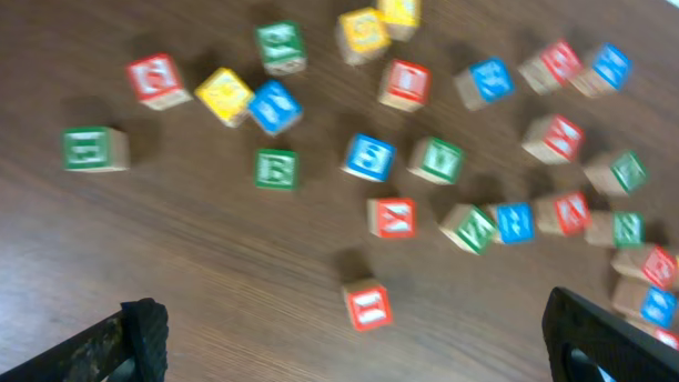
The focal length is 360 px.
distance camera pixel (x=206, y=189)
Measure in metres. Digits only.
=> 0.304
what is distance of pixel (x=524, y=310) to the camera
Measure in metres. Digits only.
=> 0.341
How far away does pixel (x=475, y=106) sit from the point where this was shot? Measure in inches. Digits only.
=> 12.8
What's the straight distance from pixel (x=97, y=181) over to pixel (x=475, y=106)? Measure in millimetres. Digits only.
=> 329
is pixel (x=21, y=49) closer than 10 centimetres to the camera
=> No.
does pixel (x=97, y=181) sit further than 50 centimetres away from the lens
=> No.
